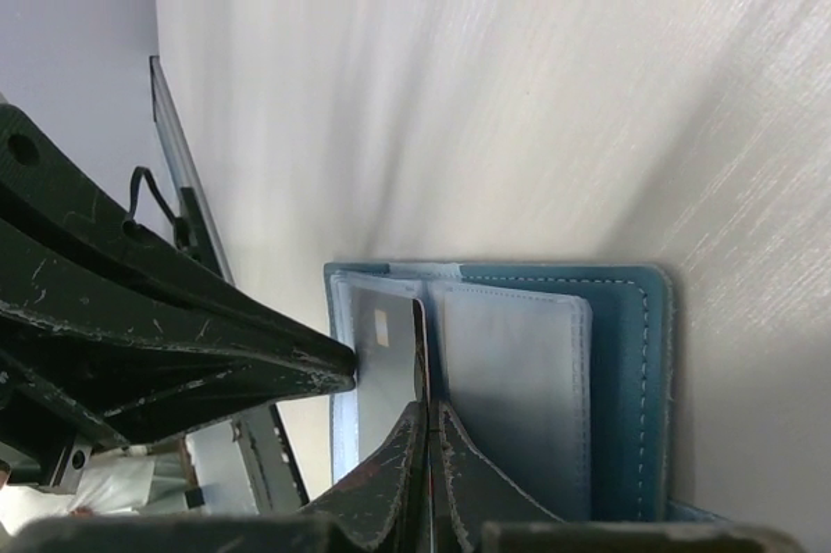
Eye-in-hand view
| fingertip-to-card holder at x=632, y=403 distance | 6.7 cm |
